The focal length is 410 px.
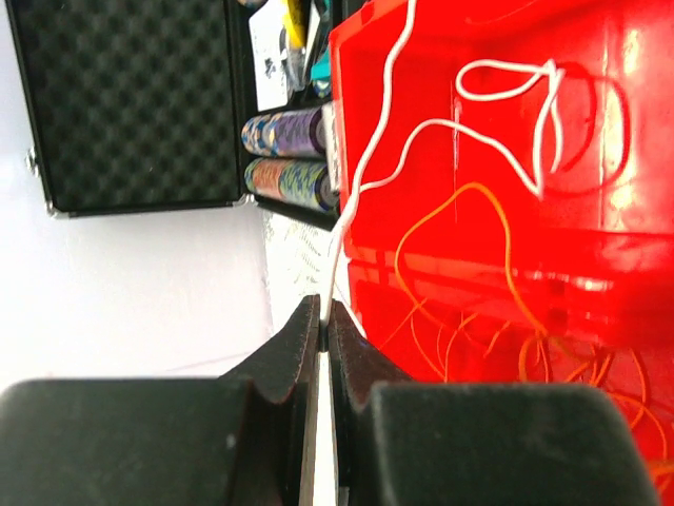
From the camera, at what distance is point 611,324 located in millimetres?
113

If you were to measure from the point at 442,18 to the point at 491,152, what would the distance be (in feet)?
0.257

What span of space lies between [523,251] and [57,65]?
461 mm

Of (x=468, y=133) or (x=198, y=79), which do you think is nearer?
(x=468, y=133)

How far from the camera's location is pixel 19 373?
463 millimetres

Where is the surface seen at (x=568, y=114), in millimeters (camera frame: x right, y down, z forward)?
(110, -65, 188)

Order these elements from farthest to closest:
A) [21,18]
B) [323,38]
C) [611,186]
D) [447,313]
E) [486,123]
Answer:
[21,18]
[323,38]
[447,313]
[486,123]
[611,186]

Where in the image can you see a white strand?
(358,186)

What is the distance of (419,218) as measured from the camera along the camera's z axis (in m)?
0.239

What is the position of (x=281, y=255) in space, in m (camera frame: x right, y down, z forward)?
(-0.059, -0.002, 0.521)

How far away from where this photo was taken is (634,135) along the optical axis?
0.167m

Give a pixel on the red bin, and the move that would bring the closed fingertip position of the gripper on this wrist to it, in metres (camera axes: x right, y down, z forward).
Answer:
[632,116], offset (0.125, -0.075, 0.017)

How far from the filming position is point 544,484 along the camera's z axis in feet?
0.096

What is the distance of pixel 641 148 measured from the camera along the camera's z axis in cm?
16.5

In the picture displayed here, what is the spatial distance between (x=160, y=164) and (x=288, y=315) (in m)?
0.235

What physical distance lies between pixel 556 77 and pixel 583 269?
11.4 cm

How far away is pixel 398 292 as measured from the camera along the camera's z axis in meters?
0.196

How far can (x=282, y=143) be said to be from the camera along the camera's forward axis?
0.358 metres

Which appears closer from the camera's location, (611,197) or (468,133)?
(611,197)
